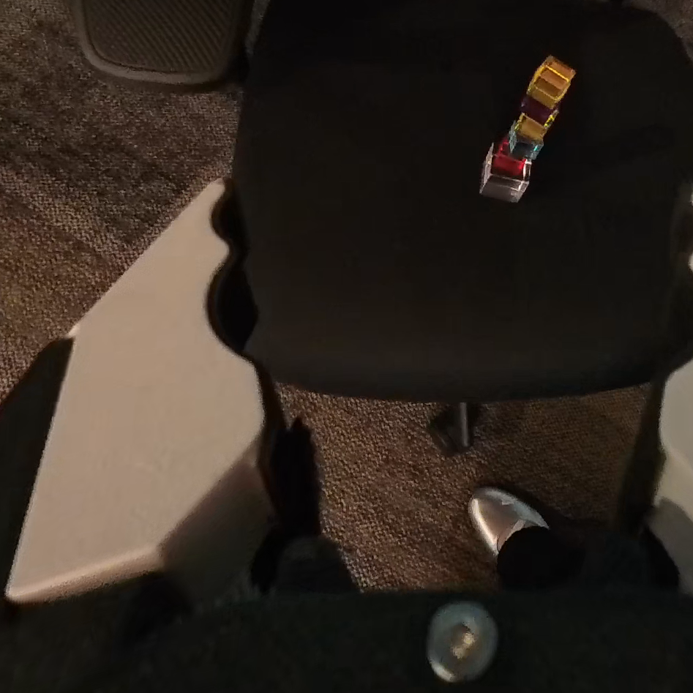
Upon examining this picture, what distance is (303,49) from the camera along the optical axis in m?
0.551

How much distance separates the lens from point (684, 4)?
114.3 centimetres

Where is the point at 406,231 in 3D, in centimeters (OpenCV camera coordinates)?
(5.6, -10.7, 52.4)

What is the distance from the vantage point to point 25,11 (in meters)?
1.054

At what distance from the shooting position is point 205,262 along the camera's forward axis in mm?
107

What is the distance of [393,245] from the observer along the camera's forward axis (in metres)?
0.520

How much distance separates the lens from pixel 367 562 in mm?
915

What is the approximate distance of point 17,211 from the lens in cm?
99.0

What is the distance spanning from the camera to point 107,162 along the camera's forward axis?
3.312 feet

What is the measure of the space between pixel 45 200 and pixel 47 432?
3.376ft

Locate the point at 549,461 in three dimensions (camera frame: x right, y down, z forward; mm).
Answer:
(330, 177, 947)

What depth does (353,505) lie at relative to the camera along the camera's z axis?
927 mm

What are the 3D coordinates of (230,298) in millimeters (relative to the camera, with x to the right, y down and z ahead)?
(-18, -9, 102)
